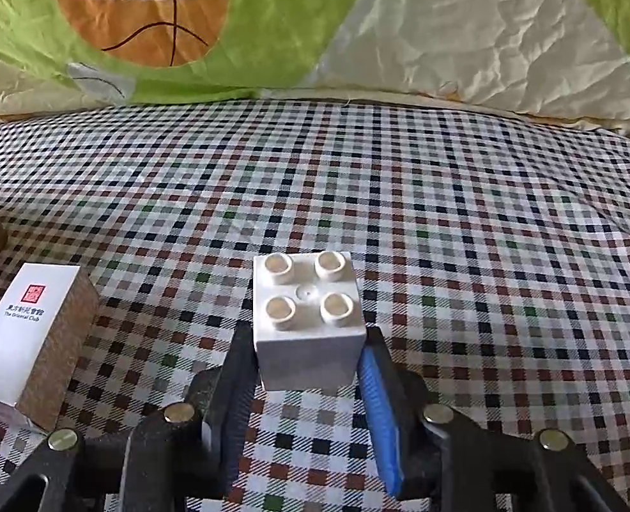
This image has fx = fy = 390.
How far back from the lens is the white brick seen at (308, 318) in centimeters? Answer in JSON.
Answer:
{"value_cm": 10.7}
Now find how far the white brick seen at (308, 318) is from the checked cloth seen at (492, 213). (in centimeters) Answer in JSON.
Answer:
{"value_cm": 16.9}
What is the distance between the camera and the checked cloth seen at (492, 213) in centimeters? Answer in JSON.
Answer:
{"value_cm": 22.5}
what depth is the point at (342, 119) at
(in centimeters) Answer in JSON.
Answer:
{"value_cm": 30.5}
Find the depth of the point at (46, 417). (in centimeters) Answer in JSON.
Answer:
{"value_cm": 12.1}
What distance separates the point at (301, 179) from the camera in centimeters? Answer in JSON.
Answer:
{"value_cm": 24.7}
